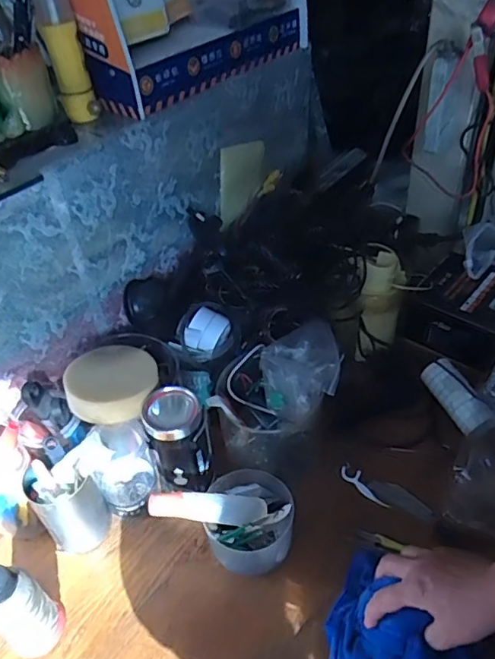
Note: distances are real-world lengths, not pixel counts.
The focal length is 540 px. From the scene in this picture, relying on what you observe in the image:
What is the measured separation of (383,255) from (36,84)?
1.551 feet

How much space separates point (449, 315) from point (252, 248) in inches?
11.03

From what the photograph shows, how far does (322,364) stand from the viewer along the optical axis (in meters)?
0.613

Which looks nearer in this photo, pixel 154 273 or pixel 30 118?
pixel 30 118

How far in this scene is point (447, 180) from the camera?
0.781 metres

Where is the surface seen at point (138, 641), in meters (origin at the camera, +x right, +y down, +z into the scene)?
(-0.110, 0.316, 0.535)

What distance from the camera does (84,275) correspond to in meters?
0.644

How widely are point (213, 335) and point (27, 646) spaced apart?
1.244 feet

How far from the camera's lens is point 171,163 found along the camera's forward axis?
68.9 centimetres

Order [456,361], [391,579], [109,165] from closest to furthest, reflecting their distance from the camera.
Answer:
[391,579] < [109,165] < [456,361]

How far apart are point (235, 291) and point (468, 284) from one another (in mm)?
333

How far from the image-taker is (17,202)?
1.811 feet

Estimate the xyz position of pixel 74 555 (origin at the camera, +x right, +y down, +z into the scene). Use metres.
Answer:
(-0.195, 0.256, 0.606)

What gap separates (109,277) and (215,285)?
0.434ft

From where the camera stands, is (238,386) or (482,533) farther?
(238,386)

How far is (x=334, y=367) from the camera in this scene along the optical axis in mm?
608

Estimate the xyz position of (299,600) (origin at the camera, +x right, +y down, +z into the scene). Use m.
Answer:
(0.054, 0.283, 0.551)

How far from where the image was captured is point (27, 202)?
1.836 ft

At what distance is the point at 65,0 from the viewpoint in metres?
0.601

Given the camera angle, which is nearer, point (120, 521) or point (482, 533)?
point (482, 533)

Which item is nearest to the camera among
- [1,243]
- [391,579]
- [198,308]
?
[391,579]

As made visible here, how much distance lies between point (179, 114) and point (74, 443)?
410 millimetres

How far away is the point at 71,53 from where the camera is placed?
2.028 feet
